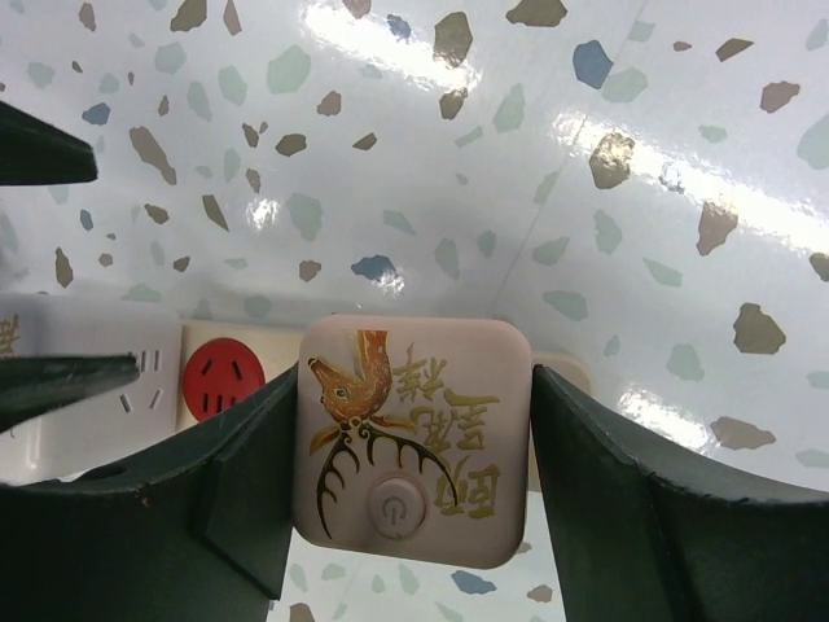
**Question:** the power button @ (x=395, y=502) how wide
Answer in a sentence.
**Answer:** The real width of the power button @ (x=395, y=502) is roughly 0.013 meters.

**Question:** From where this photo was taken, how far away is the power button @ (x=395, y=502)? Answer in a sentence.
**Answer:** The z-distance from the camera to the power button @ (x=395, y=502) is 0.116 meters.

